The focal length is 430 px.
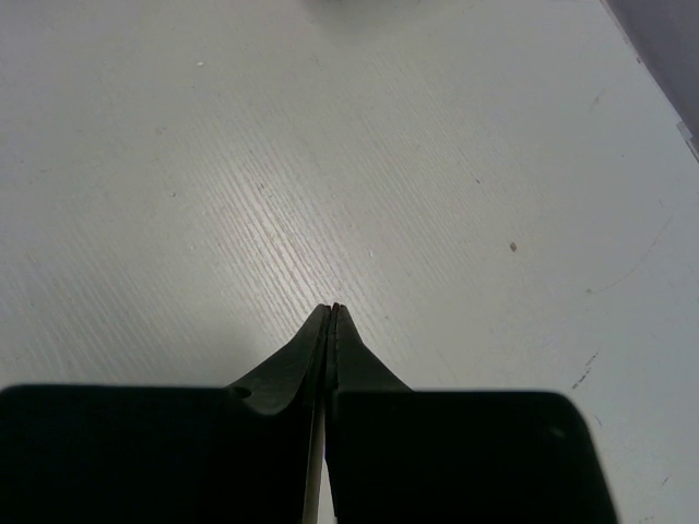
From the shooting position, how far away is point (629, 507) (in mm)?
312

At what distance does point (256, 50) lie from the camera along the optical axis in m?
0.29

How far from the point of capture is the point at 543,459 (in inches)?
1.20

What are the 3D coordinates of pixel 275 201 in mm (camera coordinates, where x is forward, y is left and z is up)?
(276, 48, 43)

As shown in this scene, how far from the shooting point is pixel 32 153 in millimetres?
243

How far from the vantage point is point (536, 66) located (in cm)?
35.1

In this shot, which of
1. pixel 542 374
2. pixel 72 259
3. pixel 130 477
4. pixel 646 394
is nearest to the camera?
pixel 130 477

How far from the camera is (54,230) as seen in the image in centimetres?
24.0

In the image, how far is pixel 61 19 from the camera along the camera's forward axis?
258mm

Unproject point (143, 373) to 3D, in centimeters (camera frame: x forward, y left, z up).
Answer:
(24.1, 11.7, -6.0)

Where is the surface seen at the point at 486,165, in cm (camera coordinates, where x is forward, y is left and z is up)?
(32.3, -10.3, 7.8)

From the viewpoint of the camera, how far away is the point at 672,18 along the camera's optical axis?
372 millimetres

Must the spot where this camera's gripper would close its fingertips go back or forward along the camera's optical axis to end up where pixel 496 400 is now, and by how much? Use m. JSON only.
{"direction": "back", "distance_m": 0.116}

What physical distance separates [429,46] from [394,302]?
7.88 inches

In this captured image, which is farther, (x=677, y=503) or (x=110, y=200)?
(x=677, y=503)

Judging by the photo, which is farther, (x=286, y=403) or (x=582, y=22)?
(x=582, y=22)

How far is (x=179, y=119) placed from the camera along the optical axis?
0.879 feet

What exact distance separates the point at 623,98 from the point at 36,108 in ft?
1.46

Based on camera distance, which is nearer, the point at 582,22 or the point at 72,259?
the point at 72,259

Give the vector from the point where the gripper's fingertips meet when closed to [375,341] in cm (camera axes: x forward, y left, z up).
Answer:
(13.0, -2.3, -3.1)

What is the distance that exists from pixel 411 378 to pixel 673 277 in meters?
0.25

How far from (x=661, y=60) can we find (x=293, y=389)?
1.594 feet

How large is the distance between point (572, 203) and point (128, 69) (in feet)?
1.09

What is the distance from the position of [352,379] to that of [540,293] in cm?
27.4

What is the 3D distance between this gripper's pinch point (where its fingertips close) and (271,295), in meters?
0.12

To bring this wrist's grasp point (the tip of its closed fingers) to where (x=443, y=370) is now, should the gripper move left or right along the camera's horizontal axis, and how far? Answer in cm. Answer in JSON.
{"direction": "right", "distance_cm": 7.0}

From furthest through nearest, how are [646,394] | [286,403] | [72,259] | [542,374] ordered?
[646,394] → [542,374] → [72,259] → [286,403]
